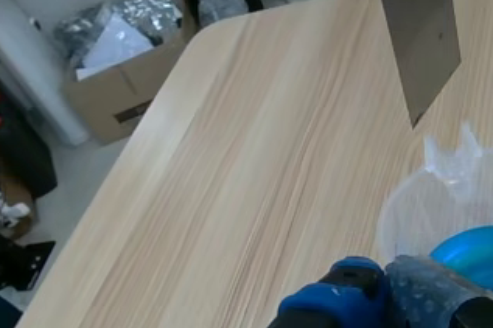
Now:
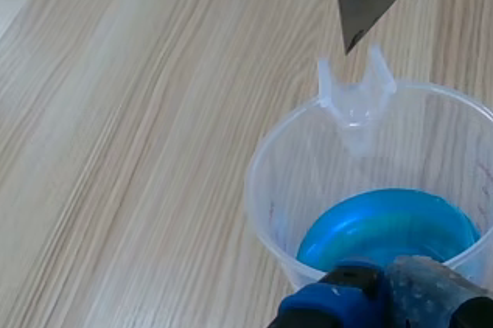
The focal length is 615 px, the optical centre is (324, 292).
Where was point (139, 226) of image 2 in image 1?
[297, 267]
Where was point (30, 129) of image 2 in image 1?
[211, 201]
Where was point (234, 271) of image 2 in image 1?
hidden
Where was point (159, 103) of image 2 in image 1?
[306, 173]
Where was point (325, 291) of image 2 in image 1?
on the gripper
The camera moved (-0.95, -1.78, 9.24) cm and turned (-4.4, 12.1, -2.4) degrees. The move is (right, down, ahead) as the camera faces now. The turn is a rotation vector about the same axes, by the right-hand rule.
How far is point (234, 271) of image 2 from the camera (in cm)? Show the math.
In image 1: hidden, so can't triangulate
Depth by eye ≈ 30.2 cm
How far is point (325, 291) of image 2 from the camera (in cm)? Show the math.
In image 1: it moves with the camera, so can't triangulate
Depth by eye ≈ 11.0 cm
